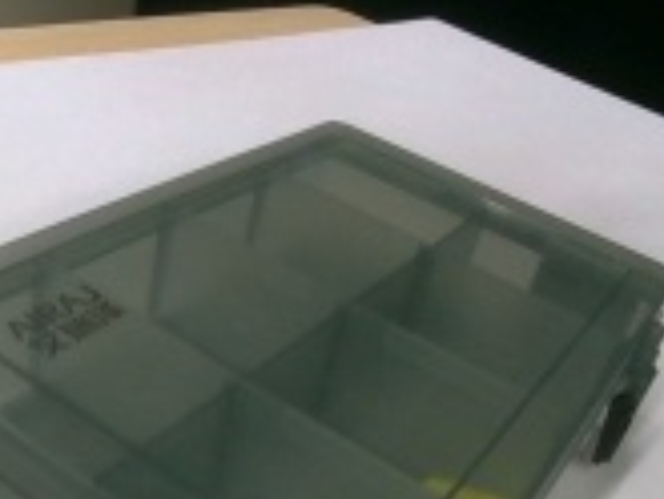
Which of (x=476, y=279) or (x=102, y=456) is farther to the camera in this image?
(x=476, y=279)

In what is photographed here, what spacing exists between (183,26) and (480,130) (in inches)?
9.26

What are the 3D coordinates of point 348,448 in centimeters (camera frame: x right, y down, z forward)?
(0.3, 4.1, 17.7)

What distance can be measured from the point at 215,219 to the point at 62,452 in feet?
0.364

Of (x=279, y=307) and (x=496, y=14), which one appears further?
(x=496, y=14)

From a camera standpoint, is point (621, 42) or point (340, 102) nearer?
point (340, 102)

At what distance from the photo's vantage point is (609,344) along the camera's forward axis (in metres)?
0.237

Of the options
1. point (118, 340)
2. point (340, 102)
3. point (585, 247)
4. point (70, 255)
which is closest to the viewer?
point (118, 340)

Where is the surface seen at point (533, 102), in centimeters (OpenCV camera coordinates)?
(12.5, -9.1, 57.2)

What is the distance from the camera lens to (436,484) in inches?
6.77

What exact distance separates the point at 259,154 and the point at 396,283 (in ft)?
0.238

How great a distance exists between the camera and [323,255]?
0.253 meters

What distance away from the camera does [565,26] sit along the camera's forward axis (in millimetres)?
1095

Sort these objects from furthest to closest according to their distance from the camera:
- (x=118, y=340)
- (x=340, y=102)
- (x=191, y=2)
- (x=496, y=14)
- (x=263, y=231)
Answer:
(x=191, y=2), (x=496, y=14), (x=340, y=102), (x=263, y=231), (x=118, y=340)

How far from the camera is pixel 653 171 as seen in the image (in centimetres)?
51.1

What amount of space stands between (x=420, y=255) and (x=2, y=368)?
134 mm

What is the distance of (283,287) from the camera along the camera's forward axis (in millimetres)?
231

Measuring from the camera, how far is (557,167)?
0.483m

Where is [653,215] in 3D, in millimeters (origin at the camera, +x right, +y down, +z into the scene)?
(159, -16, 452)

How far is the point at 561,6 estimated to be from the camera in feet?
3.585

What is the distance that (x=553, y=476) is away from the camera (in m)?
0.189

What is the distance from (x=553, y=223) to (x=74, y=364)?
17.3cm

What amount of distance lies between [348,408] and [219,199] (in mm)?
97
